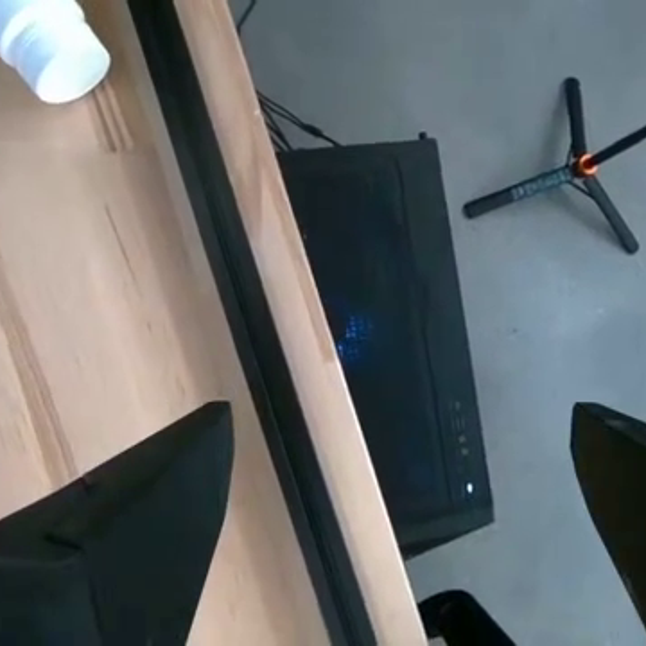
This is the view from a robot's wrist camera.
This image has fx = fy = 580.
Question: Need to align with the white bottle near (42,36): what's my horizontal and vertical correction? Reply in plain English.
Answer: The horizontal and vertical correction to target the white bottle near (42,36) is 0.141 metres to the left and 0.083 metres up.

Question: Compute the distance along the gripper's forward axis from the finger tips to the white bottle near (42,36). Reply in plain English.
Answer: Only counting the approach direction, the white bottle near (42,36) is forward of the fingertip plane by 0.168 metres.

